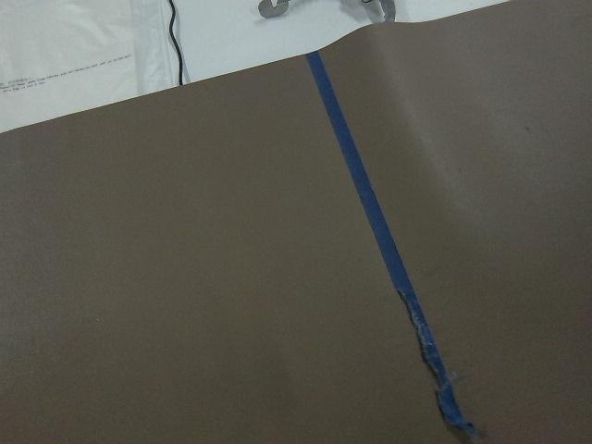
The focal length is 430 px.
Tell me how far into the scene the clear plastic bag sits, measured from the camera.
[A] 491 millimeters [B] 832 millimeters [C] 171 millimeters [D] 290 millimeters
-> [A] 491 millimeters
